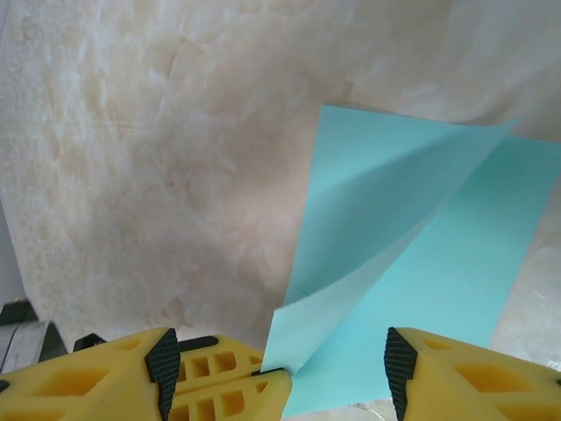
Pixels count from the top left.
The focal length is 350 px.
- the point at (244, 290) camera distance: 22 cm.
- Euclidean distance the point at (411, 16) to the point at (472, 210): 8 cm.
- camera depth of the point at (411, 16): 13 cm.
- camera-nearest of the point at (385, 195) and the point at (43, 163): The point at (385, 195).
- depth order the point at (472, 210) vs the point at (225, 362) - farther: The point at (225, 362).
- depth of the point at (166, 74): 24 cm.
